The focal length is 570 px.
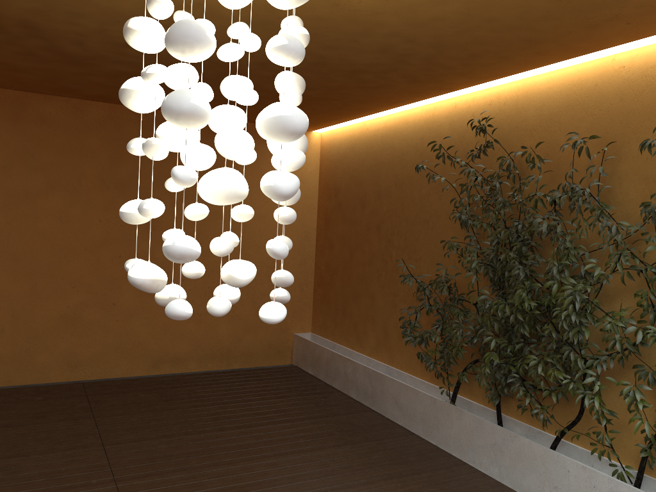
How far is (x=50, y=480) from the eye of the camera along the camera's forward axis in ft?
12.4

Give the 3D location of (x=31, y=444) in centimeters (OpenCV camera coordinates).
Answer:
(-227, 152, 434)

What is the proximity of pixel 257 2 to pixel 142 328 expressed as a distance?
14.3 feet

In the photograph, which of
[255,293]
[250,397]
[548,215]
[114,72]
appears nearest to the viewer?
[548,215]

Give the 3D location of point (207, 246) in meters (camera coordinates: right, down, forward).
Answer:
(-1.43, 0.01, 6.71)

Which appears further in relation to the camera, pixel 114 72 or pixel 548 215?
pixel 114 72

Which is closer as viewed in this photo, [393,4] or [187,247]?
[187,247]

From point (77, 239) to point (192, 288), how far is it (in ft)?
4.46

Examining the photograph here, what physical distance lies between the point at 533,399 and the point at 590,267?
3.17 feet

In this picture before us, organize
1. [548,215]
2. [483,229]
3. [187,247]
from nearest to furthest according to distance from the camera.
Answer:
[187,247] < [548,215] < [483,229]

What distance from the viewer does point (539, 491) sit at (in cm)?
380

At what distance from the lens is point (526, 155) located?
14.1 feet

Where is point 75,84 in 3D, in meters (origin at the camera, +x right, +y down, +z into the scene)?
(-2.35, -1.51, 5.30)

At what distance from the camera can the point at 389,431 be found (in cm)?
502

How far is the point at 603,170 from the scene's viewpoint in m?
3.56

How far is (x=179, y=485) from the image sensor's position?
3808 millimetres

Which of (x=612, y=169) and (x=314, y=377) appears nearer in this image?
(x=612, y=169)

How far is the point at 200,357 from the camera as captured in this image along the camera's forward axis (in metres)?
6.74

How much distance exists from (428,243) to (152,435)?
293cm

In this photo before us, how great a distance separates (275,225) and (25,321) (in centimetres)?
295

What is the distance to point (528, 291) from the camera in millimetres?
3948

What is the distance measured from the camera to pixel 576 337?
338cm

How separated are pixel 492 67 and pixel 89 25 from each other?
276 cm
